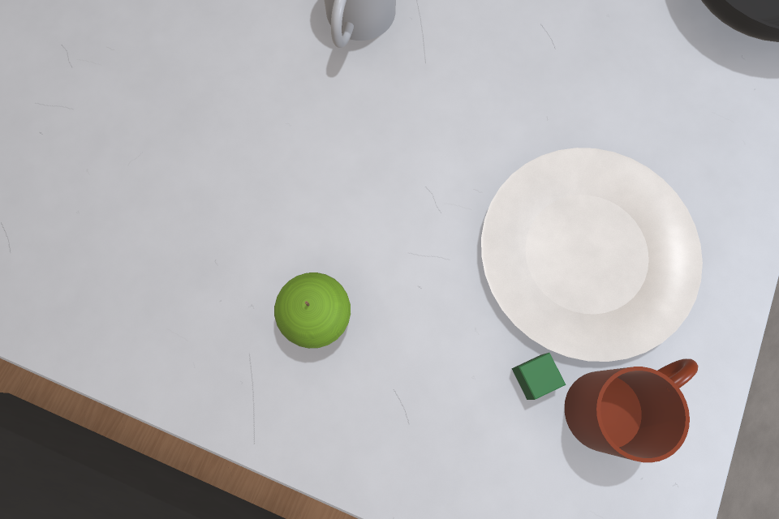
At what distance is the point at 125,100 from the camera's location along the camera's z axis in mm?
560

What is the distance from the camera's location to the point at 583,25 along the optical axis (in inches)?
22.95

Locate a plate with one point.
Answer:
(591, 255)

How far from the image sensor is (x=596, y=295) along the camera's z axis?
0.513 m

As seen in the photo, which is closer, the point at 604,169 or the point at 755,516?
the point at 604,169

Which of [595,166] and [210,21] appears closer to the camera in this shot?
[595,166]

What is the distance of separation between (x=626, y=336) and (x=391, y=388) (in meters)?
0.211

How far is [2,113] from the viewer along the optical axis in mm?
556

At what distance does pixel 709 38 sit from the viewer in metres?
0.580

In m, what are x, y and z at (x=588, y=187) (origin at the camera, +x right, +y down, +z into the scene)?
(0.188, -0.068, 0.534)

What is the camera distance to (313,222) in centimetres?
53.1

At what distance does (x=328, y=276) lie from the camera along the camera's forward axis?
47.6cm

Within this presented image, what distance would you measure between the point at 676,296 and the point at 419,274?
22.9 cm

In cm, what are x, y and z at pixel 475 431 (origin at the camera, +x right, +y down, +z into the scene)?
(7.4, 14.8, 48.8)

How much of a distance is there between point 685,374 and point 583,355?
81 millimetres

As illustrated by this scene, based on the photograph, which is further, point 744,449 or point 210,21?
point 744,449

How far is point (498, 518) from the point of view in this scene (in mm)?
472

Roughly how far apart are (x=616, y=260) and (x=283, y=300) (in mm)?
302
